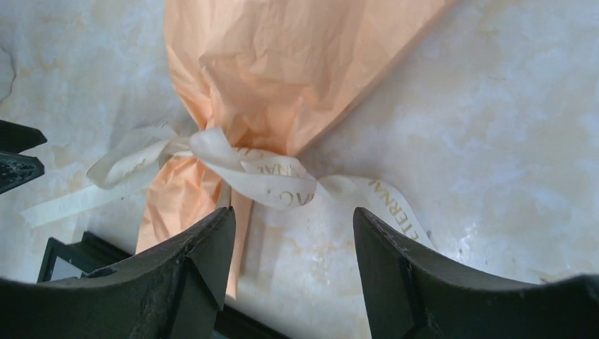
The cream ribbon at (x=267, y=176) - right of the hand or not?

No.

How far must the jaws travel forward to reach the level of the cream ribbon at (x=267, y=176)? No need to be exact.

0.05 metres ahead.

